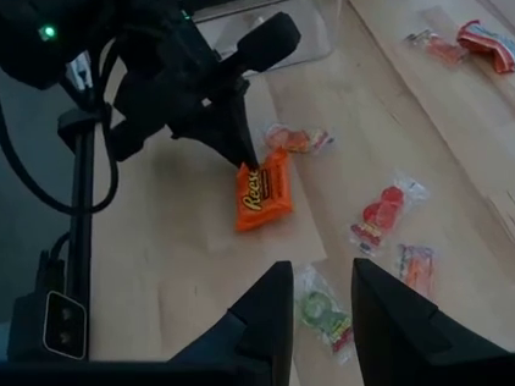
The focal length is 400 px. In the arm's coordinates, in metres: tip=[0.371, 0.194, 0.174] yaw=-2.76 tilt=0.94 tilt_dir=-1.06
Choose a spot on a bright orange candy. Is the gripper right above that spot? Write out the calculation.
Bright orange candy: at (265, 204)
Going straight down, the gripper lands at: (338, 383)
Error right in the picture ≈ -0.050 m
Error up in the picture ≈ 0.136 m
Picture right, in the arm's axes = (cos(yaw), sin(yaw)) = (cos(-2.76), sin(-2.76)) = (-0.928, -0.372)
Picture up, in the arm's axes = (-sin(yaw), cos(yaw)) = (0.372, -0.928)
Move = error right × picture right + error up × picture up = -0.050 × (-0.928, -0.372) + 0.136 × (0.372, -0.928) = (0.097, -0.108) m
Target = tip + move = (0.371, 0.194) + (0.097, -0.108) = (0.468, 0.086) m
Length of the move = √(0.097² + (-0.108)²) = 0.145 m
Lined up (within 0.02 m)? 0.145 ≥ 0.02, so no
